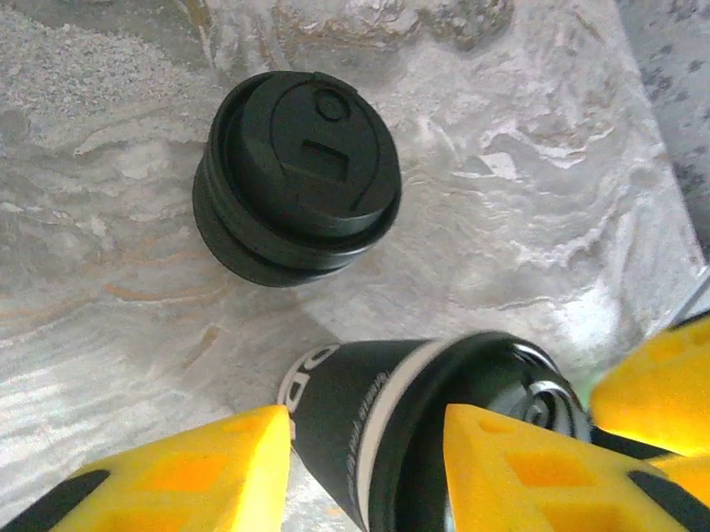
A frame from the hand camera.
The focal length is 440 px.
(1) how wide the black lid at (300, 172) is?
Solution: 8.6 cm
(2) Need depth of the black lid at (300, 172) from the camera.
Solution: 17.0 cm
